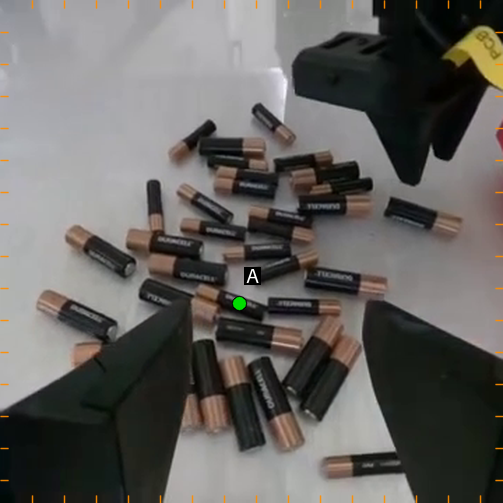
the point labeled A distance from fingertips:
0.160 metres.
